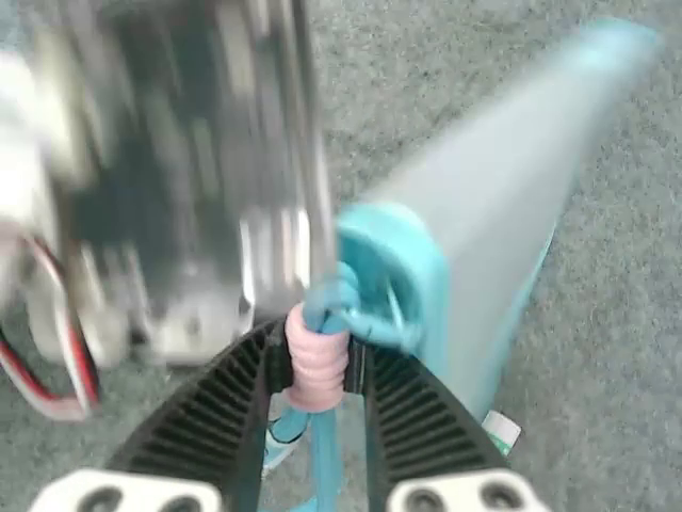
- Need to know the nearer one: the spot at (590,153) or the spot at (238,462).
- the spot at (238,462)
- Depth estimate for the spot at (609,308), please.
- approx. 310 mm
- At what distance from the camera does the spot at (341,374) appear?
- approx. 122 mm
